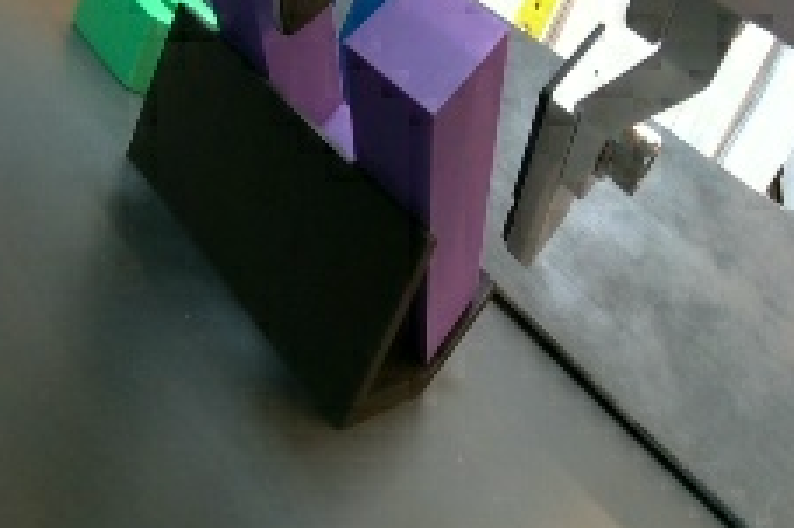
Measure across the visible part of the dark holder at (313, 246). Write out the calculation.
Physical span ≈ 5.0 cm
Edge pixels: (229, 279), (340, 157)
Span in pixels = √((340 − 229)² + (279 − 157)²) = 165 px
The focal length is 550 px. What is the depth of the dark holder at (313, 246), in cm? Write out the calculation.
Distance = focal length × physical span ÷ span in pixels = 550 × 5.0 ÷ 165 = 16.7 cm
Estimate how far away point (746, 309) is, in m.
0.359
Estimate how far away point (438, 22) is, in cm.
13.8
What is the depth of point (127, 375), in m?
0.122
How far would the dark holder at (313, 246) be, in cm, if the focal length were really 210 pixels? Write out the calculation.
Distance = focal length × physical span ÷ span in pixels = 210 × 5.0 ÷ 165 = 6.4 cm
